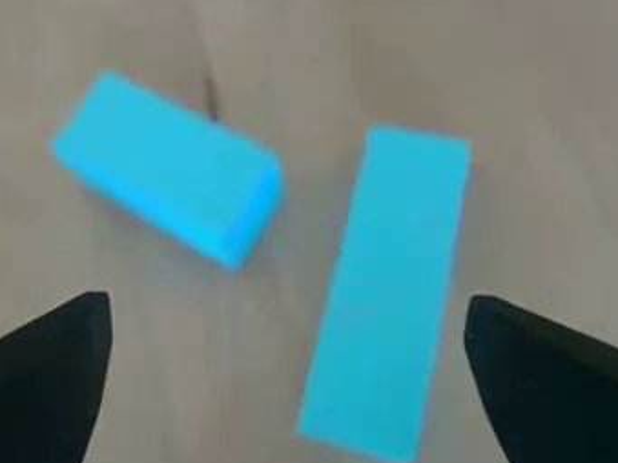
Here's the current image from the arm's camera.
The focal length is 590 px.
Query: Suppose a calibration error shifted a marker from the long mint bar to the shorter mint block near (x=168, y=168). In which direction is the shift, left or right?
Result: left
Query: For an observer opposite the camera and looking at it, does the long mint bar appear to the left of the shorter mint block near (x=168, y=168)?
Result: yes
Query: In image coordinates where y increases downward, which object has the smaller y value: the long mint bar or the shorter mint block near (x=168, y=168)?
Result: the shorter mint block
